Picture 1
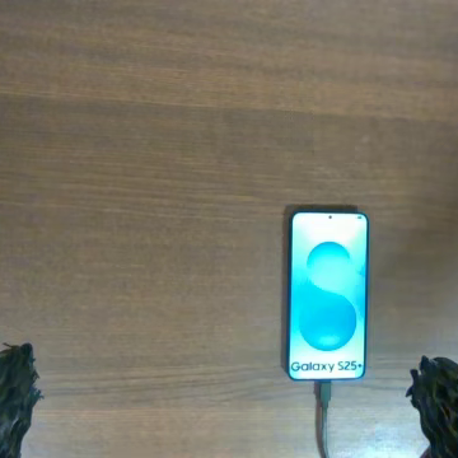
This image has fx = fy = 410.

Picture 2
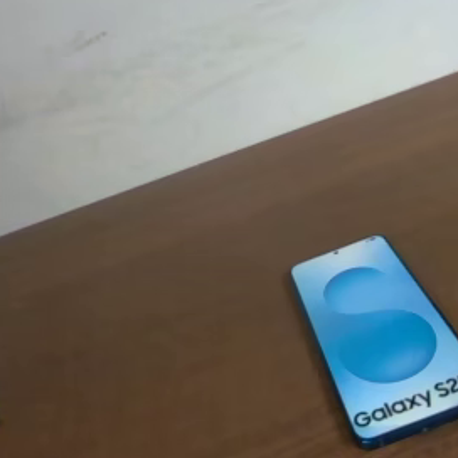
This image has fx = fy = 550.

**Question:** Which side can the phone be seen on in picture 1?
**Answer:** right

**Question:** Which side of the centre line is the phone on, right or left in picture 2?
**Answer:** right

